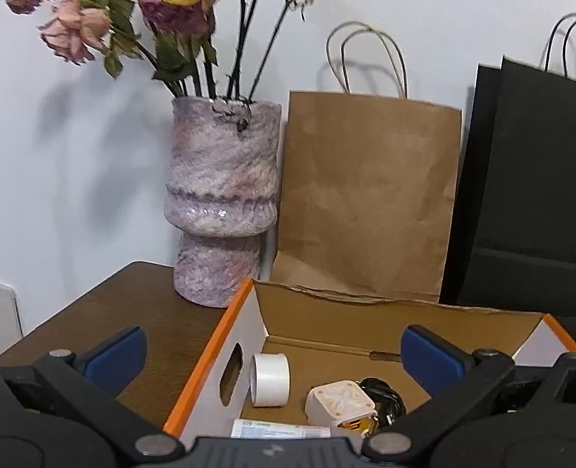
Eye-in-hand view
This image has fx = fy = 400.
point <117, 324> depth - 40.3 cm
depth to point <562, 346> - 31.8 cm
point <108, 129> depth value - 55.9 cm
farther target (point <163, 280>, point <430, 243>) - point <163, 280>
